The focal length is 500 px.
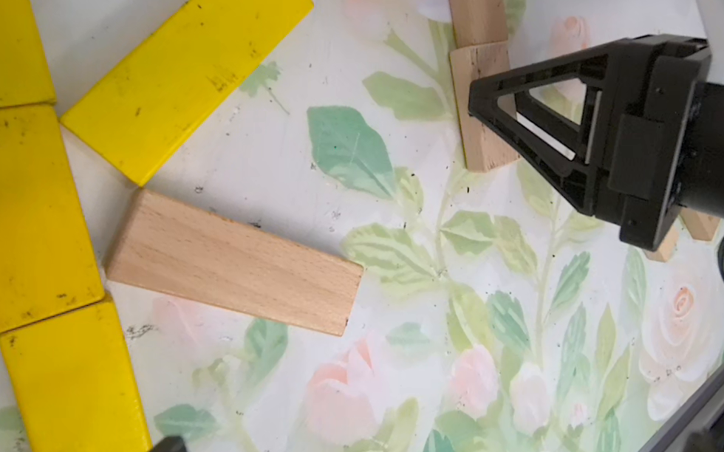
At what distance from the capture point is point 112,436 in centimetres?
18.1

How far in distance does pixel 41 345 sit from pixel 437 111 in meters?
0.175

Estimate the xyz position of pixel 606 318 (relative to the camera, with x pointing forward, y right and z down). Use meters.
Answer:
(0.325, 0.169, 0.060)

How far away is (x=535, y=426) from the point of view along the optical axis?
0.301 m

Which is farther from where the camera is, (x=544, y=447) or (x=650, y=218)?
(x=544, y=447)

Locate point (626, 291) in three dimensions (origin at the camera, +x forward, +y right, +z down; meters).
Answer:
(0.335, 0.190, 0.044)

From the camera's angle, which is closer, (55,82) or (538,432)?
(55,82)

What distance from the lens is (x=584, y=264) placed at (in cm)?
31.0

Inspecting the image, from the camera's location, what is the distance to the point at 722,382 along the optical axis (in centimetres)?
41.9

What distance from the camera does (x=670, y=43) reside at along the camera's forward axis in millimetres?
174

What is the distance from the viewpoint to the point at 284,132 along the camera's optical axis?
0.691ft

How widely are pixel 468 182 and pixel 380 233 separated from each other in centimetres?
5.7

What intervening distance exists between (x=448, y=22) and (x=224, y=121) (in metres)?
0.119

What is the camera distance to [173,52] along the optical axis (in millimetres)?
176

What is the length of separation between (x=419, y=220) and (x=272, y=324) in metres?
0.082

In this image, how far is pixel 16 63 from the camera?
15.8 centimetres

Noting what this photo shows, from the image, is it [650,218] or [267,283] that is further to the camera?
[267,283]
